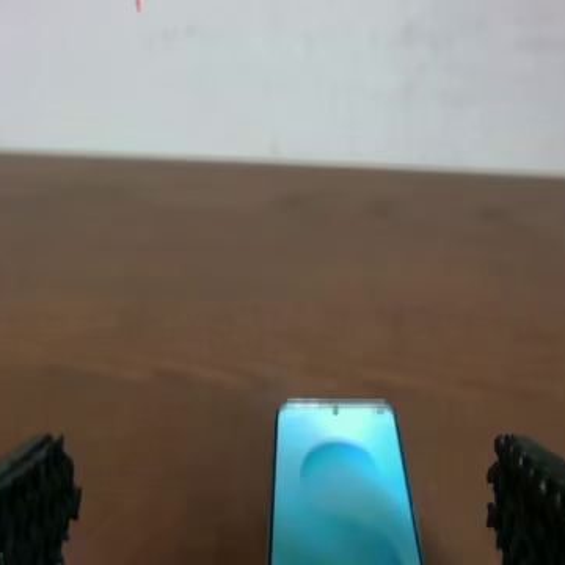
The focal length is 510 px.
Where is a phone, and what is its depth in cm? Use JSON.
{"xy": [344, 517], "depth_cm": 24.2}
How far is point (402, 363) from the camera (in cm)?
33.9
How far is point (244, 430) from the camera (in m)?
0.293
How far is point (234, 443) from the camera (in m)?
0.286
